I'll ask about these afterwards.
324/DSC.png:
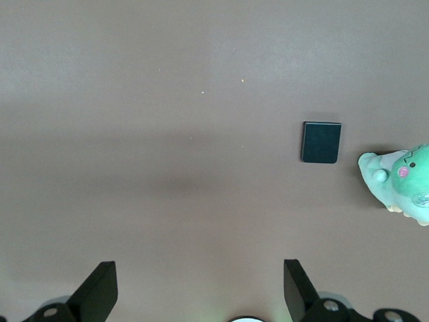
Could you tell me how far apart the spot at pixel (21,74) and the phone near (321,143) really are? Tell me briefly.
Straight line: 64.3 cm.
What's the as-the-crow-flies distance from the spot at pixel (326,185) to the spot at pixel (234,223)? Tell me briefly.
21.7 cm
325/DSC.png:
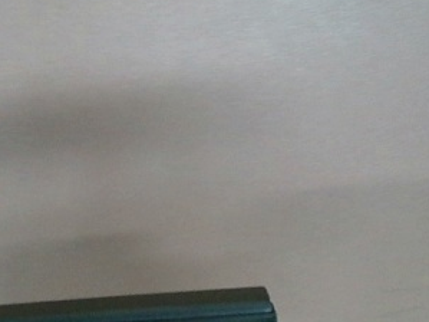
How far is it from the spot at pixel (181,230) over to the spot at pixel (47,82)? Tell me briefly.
approx 8.8 cm
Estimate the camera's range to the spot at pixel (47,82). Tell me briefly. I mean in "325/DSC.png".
Looks like 23.3 cm.
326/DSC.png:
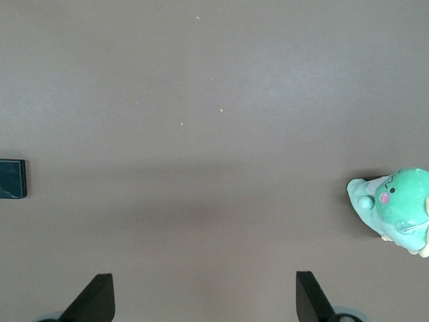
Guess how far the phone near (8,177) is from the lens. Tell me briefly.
65.4 cm, roughly.
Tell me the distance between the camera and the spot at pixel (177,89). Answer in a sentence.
The depth is 61.1 cm.
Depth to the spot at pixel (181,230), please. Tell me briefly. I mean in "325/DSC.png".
25.0 cm.
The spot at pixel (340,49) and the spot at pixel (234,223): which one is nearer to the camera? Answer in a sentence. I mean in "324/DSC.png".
I'd say the spot at pixel (340,49).
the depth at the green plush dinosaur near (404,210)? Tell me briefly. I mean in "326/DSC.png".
Roughly 43.5 cm.
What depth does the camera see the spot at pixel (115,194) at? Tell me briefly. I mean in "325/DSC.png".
Roughly 24.5 cm.
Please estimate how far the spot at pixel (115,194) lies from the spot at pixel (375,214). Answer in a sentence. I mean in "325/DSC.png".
The distance is about 11.6 cm.
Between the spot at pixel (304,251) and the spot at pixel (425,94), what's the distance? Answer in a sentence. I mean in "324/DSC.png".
It comes to 40.7 cm.
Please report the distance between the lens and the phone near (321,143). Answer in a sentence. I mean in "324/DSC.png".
Its depth is about 57.8 cm.
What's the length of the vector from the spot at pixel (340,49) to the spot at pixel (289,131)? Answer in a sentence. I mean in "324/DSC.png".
They're about 18.1 cm apart.
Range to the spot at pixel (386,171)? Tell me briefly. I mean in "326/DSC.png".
Depth: 59.0 cm.
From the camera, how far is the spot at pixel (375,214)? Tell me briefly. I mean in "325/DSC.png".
25.6 cm, roughly.
